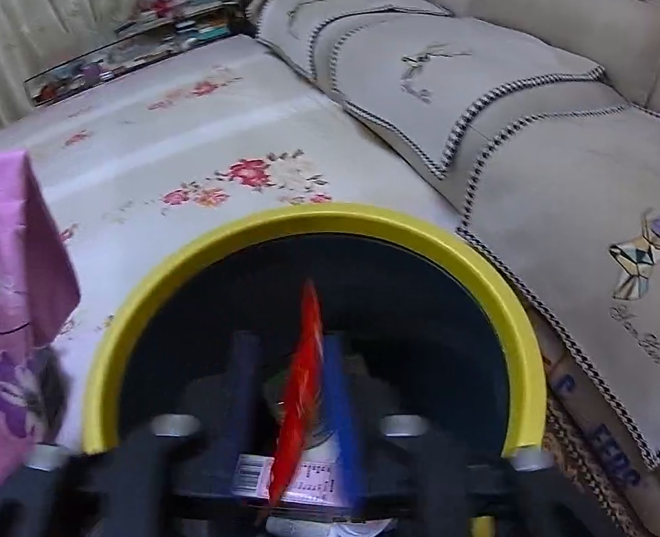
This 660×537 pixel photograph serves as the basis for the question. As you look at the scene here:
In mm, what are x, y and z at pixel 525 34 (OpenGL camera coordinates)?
(595, 667, -1012)

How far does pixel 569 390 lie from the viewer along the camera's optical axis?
703 mm

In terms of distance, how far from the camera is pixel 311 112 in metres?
1.30

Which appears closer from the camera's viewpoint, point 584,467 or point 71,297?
point 71,297

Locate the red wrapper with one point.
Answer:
(301, 383)

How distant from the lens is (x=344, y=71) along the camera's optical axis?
109.7 centimetres

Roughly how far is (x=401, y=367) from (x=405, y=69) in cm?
80.7

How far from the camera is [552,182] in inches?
23.97

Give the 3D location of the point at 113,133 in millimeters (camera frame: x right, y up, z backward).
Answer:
(-818, 509, -1403)

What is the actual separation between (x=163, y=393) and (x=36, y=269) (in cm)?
27.5

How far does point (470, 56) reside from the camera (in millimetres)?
843

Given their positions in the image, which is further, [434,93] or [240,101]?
[240,101]

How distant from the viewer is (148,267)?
2.957 ft

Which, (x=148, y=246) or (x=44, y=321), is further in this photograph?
(x=148, y=246)

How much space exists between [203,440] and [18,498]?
1.52 inches

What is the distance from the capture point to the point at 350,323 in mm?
308

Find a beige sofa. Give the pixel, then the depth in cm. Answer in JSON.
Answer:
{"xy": [600, 101], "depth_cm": 78.1}

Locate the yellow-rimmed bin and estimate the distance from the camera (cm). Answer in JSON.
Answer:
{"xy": [157, 278], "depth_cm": 23.6}

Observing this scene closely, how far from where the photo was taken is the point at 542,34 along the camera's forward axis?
997mm

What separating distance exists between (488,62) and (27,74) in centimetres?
259.9
